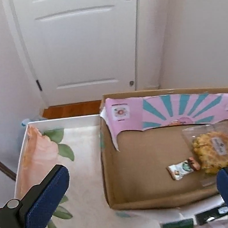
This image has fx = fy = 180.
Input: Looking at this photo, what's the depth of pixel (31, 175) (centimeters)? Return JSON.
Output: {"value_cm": 30.0}
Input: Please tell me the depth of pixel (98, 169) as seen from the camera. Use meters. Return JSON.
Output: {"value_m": 0.310}
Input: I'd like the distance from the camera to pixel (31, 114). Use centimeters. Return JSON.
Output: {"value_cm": 125.9}
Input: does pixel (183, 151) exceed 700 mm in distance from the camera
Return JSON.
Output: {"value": false}
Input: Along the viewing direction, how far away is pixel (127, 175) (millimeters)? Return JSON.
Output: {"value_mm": 288}
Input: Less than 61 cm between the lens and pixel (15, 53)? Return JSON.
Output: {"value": false}
